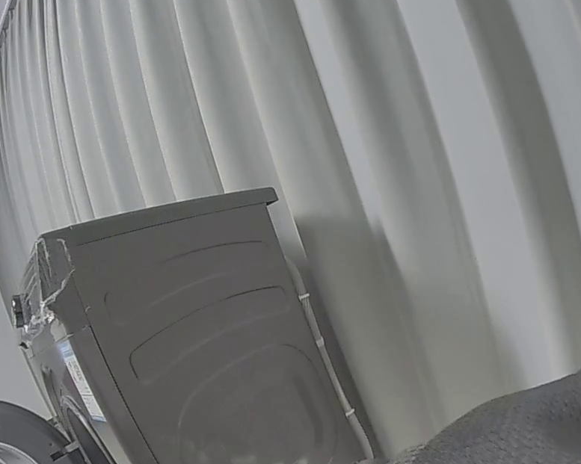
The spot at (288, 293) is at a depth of 713 millimeters.
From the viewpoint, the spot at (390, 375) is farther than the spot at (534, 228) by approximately 281 millimeters.
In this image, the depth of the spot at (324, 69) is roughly 814 millimeters.
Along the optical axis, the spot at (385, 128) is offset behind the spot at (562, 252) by 182 millimeters.
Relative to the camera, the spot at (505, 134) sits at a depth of 549 millimeters.
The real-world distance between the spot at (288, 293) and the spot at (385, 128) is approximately 356 millimeters.
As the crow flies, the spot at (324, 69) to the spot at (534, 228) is 535 millimeters.
